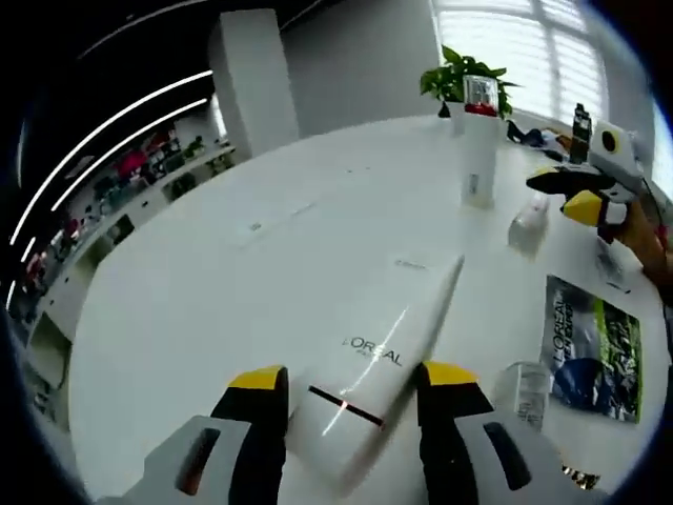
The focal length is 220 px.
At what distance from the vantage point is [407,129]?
65.0cm

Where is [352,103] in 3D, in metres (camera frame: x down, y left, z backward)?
(-1.968, -0.071, -2.211)

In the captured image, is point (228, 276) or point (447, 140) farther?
point (447, 140)

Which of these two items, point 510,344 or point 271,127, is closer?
point 510,344

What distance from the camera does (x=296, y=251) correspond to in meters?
0.216

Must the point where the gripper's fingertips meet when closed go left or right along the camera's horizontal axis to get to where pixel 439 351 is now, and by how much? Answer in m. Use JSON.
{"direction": "right", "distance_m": 0.058}

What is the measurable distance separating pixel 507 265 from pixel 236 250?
0.282 m

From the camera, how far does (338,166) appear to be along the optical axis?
399mm

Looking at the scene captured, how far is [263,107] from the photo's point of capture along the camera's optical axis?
1.978 m

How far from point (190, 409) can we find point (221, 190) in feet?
1.573

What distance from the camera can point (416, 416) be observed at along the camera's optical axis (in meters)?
0.093

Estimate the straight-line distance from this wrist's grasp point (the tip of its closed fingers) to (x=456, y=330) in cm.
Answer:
7.3

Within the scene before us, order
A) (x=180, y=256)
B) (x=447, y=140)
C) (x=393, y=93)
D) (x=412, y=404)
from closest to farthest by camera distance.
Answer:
(x=412, y=404) → (x=180, y=256) → (x=447, y=140) → (x=393, y=93)

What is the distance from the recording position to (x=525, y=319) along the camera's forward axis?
11.9 centimetres

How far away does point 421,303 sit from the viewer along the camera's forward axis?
13.6 cm

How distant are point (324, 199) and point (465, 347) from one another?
0.249m

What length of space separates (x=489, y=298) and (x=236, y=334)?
194 millimetres

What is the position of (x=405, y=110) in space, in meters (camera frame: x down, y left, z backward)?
(-1.665, -0.633, -1.940)

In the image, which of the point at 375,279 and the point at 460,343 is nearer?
the point at 460,343

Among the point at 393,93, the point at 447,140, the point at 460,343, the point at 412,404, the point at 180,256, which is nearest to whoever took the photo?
the point at 412,404

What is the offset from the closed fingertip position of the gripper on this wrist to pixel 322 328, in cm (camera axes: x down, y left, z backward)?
(-0.8, 1.4, -2.0)

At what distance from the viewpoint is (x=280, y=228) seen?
0.256 m

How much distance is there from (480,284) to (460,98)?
2.686 ft

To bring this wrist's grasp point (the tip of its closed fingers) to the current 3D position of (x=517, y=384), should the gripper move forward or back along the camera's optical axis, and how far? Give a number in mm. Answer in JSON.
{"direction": "back", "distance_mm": 47}

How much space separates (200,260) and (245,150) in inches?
102.75

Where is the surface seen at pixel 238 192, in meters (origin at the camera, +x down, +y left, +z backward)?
(-0.151, 0.226, -0.406)

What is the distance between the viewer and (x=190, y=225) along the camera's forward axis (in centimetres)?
33.4
